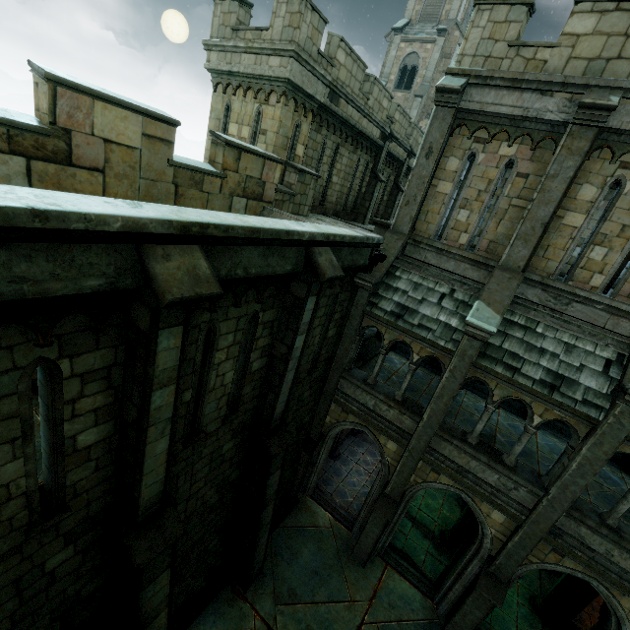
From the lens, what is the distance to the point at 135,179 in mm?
6574

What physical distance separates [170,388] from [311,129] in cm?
1107

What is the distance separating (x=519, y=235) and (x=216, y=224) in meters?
7.69

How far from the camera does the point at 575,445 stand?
24.4ft

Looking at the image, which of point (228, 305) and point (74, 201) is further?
point (228, 305)

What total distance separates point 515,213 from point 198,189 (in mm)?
8148

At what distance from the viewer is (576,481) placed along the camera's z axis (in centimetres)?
723

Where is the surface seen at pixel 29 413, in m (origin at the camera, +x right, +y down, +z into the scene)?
(-3.12, 1.08, 3.44)

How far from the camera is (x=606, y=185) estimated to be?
7191mm

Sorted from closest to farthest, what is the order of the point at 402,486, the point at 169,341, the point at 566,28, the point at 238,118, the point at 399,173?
the point at 169,341 → the point at 566,28 → the point at 402,486 → the point at 238,118 → the point at 399,173

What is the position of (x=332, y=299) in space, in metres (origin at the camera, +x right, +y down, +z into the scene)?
(0.46, -0.41, 8.49)

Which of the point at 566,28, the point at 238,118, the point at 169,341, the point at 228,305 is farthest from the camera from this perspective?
the point at 238,118

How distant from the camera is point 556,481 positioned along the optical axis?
24.4 feet

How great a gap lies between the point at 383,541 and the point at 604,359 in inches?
347

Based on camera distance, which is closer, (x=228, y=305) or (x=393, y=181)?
(x=228, y=305)

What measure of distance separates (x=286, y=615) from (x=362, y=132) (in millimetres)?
17858

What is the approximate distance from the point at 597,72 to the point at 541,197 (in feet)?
8.53

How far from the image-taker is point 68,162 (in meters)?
5.58

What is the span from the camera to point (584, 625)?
11.2 m

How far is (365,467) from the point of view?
15.1 metres

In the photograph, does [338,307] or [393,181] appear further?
[393,181]

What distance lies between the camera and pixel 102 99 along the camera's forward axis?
5.59 meters

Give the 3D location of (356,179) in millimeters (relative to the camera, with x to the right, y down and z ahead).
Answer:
(2123, -6868, 15984)
